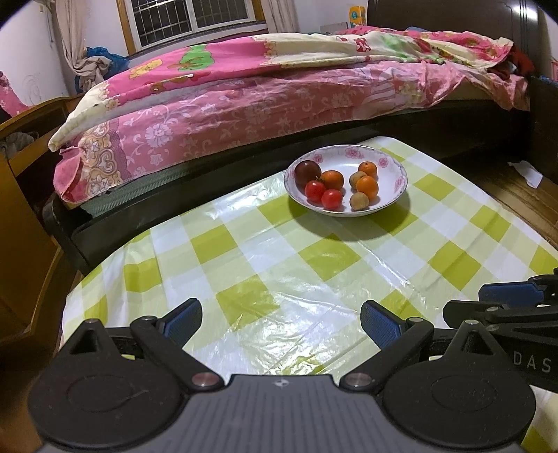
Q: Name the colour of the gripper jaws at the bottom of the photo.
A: Black
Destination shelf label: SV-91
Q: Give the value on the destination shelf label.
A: SV-91
Q: From where this photo was taken, how far away is point (104, 170) (mm)? Number only.
A: 345
Q: What is the depth value of the white floral bowl at pixel (391, 164) (mm)? Number only.
A: 377
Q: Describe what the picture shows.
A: A black gripper reaches over a table with a checked cloth, where an oval dish holds several red, brown and orange round items, with a floral fabric draped behind it.
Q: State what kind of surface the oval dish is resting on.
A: It is resting on a table covered with a checked cloth.
